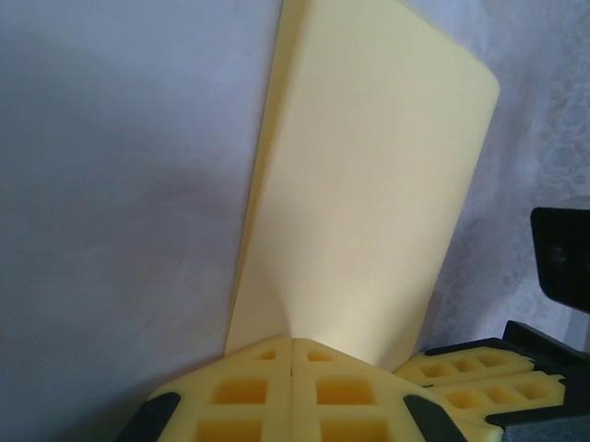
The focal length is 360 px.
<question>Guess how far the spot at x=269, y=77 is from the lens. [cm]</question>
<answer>About 7.2 centimetres from the camera.</answer>
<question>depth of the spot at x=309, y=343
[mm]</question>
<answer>Roughly 86 millimetres.</answer>
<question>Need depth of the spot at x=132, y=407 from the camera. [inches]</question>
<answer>Maybe 2.7 inches.</answer>
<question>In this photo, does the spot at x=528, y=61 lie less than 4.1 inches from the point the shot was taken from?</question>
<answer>no</answer>
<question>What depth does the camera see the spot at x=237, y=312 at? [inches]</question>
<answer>3.2 inches, roughly.</answer>
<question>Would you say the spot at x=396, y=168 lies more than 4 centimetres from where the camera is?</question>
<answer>yes</answer>
